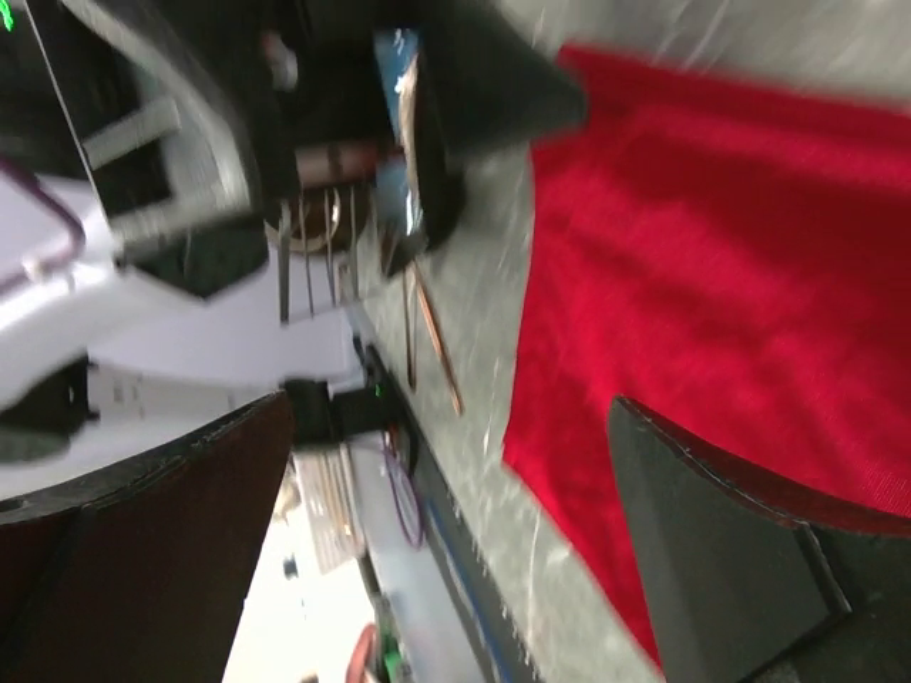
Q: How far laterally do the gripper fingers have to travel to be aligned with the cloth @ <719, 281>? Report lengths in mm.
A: right by 88 millimetres
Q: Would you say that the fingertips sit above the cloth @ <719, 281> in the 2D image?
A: no
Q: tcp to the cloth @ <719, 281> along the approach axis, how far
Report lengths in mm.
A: 51 millimetres
